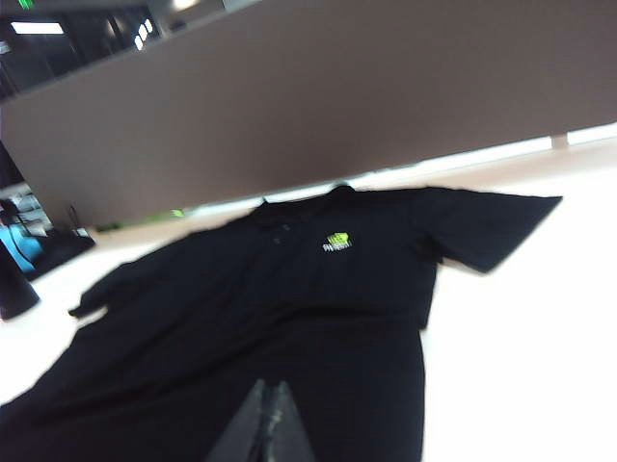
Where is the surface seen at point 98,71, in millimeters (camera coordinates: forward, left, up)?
(816, 398, 293)

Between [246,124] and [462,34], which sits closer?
[462,34]

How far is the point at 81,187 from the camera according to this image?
99.9 cm

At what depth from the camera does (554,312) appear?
1.217 ft

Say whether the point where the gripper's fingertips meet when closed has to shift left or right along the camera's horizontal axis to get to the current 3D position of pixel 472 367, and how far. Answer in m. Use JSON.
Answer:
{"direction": "right", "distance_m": 0.134}

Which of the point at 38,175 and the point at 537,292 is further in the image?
the point at 38,175

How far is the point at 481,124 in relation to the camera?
0.67m

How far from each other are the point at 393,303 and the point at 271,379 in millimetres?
140

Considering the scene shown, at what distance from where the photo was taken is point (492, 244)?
485 mm

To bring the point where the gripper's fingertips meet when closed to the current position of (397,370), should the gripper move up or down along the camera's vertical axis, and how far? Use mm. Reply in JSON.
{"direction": "down", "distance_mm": 79}

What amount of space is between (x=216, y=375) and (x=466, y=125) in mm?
511

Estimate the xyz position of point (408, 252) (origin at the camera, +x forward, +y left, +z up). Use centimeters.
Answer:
(52.2, -11.2, -2.8)

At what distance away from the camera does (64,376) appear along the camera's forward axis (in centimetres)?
51.5

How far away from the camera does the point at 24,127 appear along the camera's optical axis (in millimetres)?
947

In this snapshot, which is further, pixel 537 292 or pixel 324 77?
pixel 324 77

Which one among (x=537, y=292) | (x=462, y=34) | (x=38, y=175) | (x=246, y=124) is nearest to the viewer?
(x=537, y=292)

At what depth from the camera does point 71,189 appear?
1.01 m

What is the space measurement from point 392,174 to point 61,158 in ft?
2.37

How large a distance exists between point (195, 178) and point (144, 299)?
12.98 inches

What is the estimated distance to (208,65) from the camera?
742 millimetres

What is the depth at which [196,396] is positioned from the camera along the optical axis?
16.08 inches

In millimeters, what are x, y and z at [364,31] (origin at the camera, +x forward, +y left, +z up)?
(641, -74, 289)

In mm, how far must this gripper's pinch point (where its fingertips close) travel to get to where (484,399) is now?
272

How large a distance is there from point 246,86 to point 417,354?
548mm

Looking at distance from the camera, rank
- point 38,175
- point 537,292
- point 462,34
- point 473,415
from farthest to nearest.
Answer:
1. point 38,175
2. point 462,34
3. point 537,292
4. point 473,415

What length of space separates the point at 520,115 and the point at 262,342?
0.49 m

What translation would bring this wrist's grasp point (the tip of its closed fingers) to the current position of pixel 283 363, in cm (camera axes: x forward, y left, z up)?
(31.4, 1.9, -8.8)
